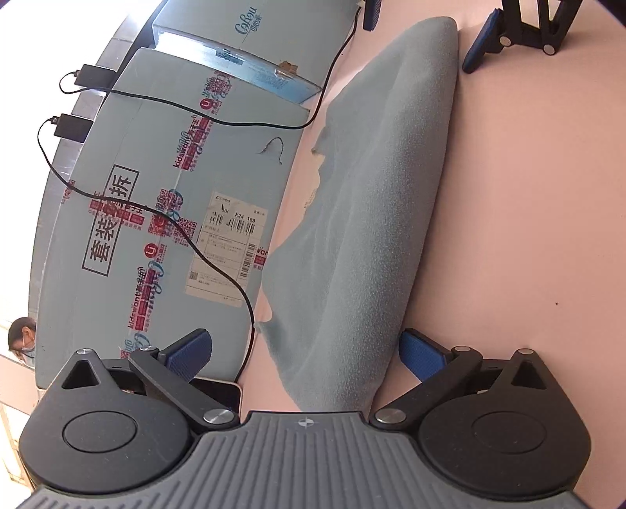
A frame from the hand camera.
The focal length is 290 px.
> Please report the distance between the lens and the pink table at (527,234).
10.0 centimeters.
> Could you check which is nearer to the camera, the surface at (189,225) or the blue-grey fleece garment at (375,204)?
The blue-grey fleece garment at (375,204).
> Can you tell how far the light blue cardboard box at (164,204) is from the camera?
31.0 centimeters.
